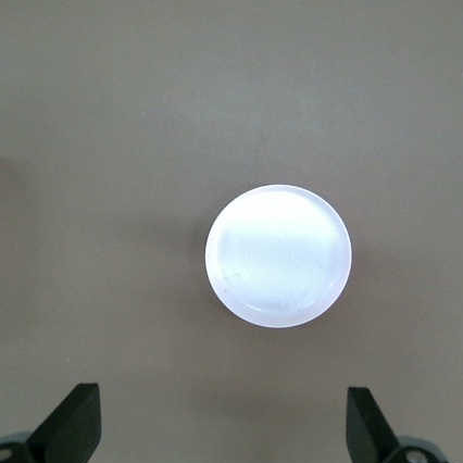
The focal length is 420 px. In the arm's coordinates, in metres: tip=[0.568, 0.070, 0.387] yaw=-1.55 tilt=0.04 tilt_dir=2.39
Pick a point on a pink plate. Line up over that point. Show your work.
Pink plate: pixel (277, 257)
Where the gripper would land: (252, 246)
Gap right in the picture ≈ 0.032 m
Gap up in the picture ≈ -0.015 m
Picture right, in the arm's axes = (cos(yaw), sin(yaw)) = (cos(-1.55), sin(-1.55)) = (0.021, -1.000)
Picture up, in the arm's axes = (-sin(yaw), cos(yaw)) = (1.000, 0.021)
Move = gap right * picture right + gap up * picture up = 0.032 * (0.021, -1.000) + (-0.015) * (1.000, 0.021) = (-0.014, -0.032) m
Goal = tip + move = (0.568, 0.070) + (-0.014, -0.032) = (0.554, 0.038) m
Length of the move = sqrt((-0.014)^2 + (-0.032)^2) = 0.035 m
Lined up before moving (within 0.02 m)? 0.035 >= 0.02, so no
